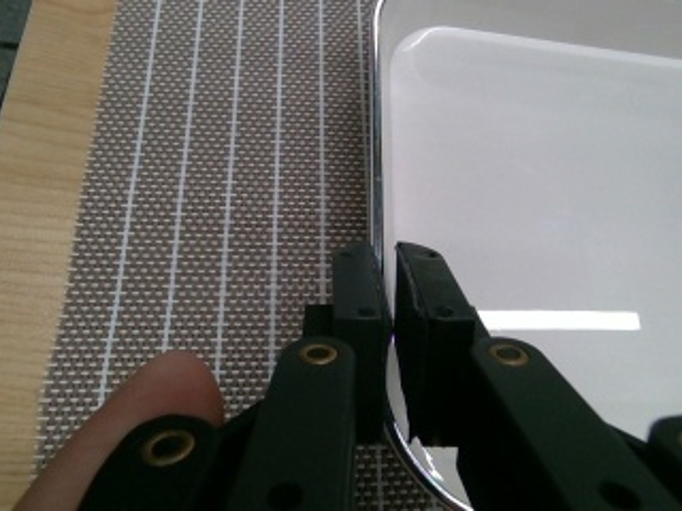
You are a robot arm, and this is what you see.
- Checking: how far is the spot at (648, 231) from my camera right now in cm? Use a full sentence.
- The distance between the camera and the spot at (648, 231) comes out to 13.3cm.
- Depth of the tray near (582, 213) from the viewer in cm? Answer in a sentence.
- The estimated depth of the tray near (582, 213) from the camera is 13.1cm.
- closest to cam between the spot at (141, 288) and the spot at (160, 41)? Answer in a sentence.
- Looking at the spot at (141, 288) and the spot at (160, 41), what sits nearer the lens is the spot at (141, 288).
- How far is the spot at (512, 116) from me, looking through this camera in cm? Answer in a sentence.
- The range from the camera to the spot at (512, 116) is 14.1cm.
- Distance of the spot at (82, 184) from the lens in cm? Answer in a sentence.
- From where the picture was taken, the spot at (82, 184) is about 12.2cm away.
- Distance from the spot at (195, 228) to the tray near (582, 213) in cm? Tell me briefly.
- Straight-line distance, the tray near (582, 213) to the spot at (195, 228): 10.8cm.
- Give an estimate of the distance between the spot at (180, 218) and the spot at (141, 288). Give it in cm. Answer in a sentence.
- The actual distance between the spot at (180, 218) and the spot at (141, 288) is close to 2.1cm.
